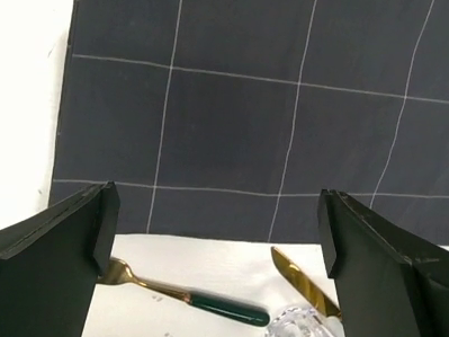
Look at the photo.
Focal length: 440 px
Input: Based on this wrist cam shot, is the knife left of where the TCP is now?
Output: nope
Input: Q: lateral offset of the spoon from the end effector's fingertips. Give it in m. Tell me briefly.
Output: Estimate: 0.084 m to the left.
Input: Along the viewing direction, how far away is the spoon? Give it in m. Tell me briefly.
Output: About 0.347 m from the camera.
